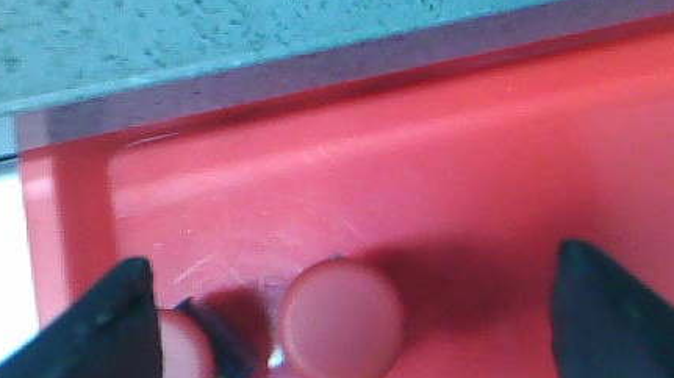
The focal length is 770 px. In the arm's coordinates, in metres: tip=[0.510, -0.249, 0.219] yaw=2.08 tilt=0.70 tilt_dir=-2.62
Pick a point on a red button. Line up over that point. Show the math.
Red button: at (343, 327)
Where the gripper would land: (372, 342)
Error right in the picture: about -0.009 m
Error up in the picture: about 0.005 m
Picture right, in the arm's axes = (cos(yaw), sin(yaw)) = (cos(2.08), sin(2.08)) = (-0.487, 0.873)
Picture up, in the arm's axes = (-sin(yaw), cos(yaw)) = (-0.873, -0.487)
Move = error right * picture right + error up * picture up = -0.009 * (-0.487, 0.873) + 0.005 * (-0.873, -0.487) = (0.000, -0.010) m
Target = tip + move = (0.510, -0.249) + (0.000, -0.010) = (0.510, -0.259) m
Distance to move = sqrt(0.000^2 + (-0.010)^2) = 0.010 m
Lined up before moving (within 0.02 m)? 0.010 < 0.02, so yes
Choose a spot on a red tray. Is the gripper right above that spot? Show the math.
Red tray: at (603, 150)
Where the gripper would land: (372, 342)
Error right in the picture: about 0.095 m
Error up in the picture: about 0.075 m
Picture right, in the arm's axes = (cos(yaw), sin(yaw)) = (cos(2.08), sin(2.08)) = (-0.487, 0.873)
Picture up, in the arm's axes = (-sin(yaw), cos(yaw)) = (-0.873, -0.487)
Move = error right * picture right + error up * picture up = 0.095 * (-0.487, 0.873) + 0.075 * (-0.873, -0.487) = (-0.112, 0.046) m
Target = tip + move = (0.510, -0.249) + (-0.112, 0.046) = (0.398, -0.203) m
Distance to move = sqrt((-0.112)^2 + 0.046^2) = 0.121 m
Lined up (within 0.02 m)? 0.121 >= 0.02, so no
